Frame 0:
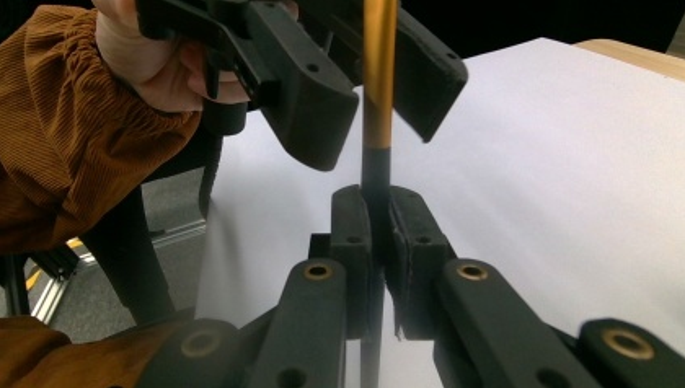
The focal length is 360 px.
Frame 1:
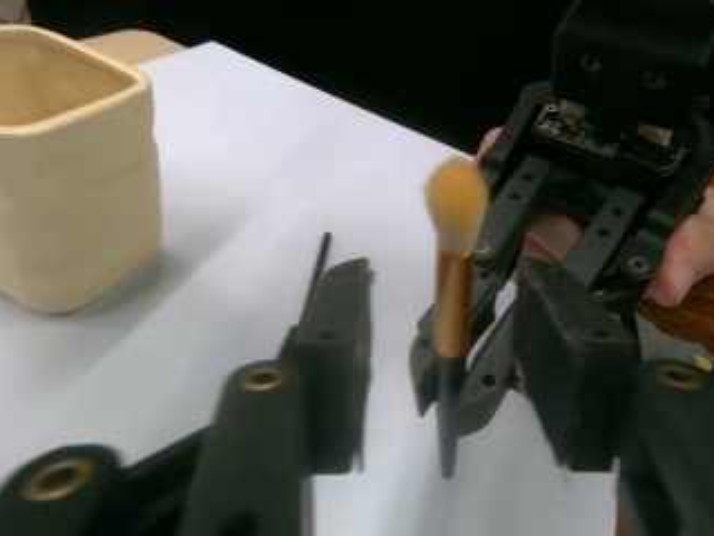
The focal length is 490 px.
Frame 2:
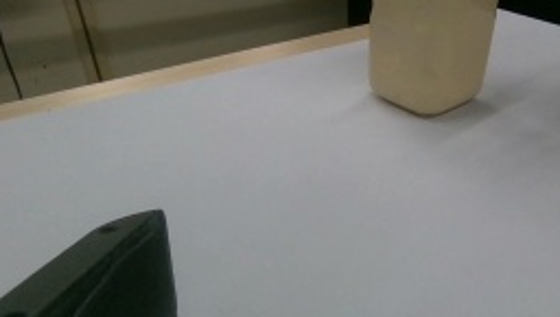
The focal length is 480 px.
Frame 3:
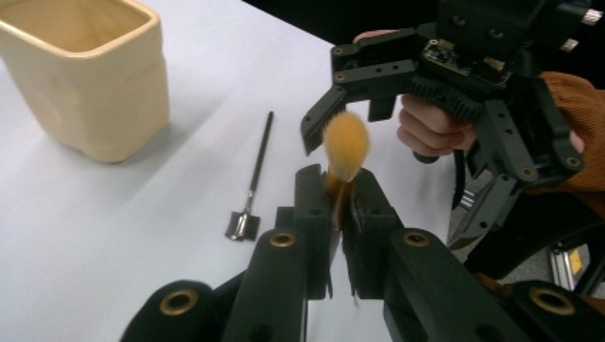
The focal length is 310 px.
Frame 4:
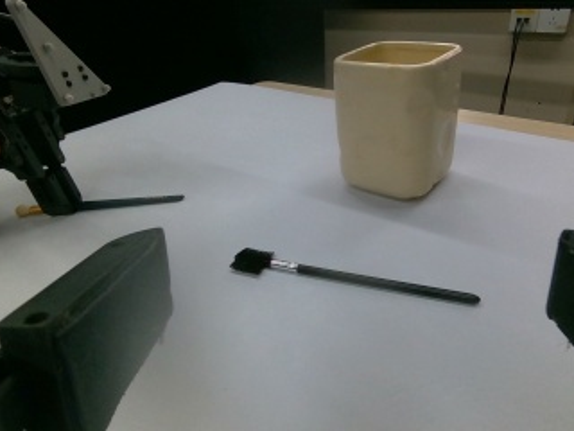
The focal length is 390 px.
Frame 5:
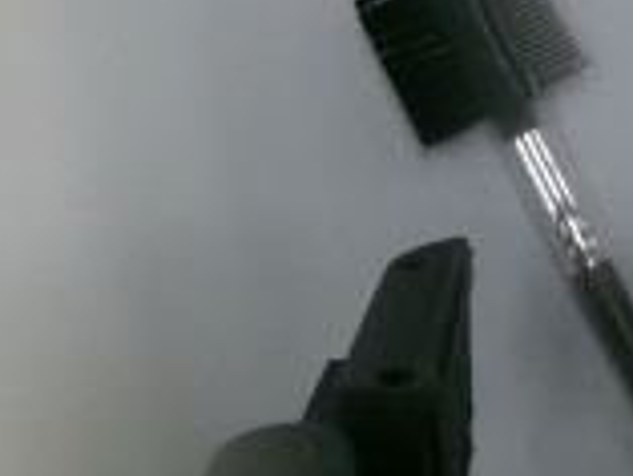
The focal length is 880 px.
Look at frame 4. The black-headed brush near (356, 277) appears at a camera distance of 247mm.
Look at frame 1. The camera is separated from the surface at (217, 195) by 363mm.
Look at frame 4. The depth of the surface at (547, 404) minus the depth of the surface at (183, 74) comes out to -823mm.
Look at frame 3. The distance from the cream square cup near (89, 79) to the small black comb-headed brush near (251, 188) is 148mm.
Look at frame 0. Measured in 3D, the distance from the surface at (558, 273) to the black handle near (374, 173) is 197mm.
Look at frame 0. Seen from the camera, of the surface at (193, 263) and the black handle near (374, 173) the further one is the surface at (193, 263).
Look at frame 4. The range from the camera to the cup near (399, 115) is 273mm.
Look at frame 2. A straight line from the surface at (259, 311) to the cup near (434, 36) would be 241mm long.
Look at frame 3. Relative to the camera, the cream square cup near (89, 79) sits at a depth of 197mm.
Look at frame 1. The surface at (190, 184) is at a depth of 365mm.
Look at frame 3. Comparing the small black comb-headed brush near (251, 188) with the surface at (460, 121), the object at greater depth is the small black comb-headed brush near (251, 188).
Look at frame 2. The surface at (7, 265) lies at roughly 265mm from the camera.
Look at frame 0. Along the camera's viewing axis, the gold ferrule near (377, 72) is 74mm out.
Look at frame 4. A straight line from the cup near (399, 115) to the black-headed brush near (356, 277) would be 120mm long.
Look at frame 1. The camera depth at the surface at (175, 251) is 315mm.
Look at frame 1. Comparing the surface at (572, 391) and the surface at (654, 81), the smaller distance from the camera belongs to the surface at (572, 391).
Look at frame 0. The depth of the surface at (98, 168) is 261mm.
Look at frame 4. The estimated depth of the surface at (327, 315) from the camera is 228mm.
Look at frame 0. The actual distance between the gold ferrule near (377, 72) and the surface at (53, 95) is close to 276mm.
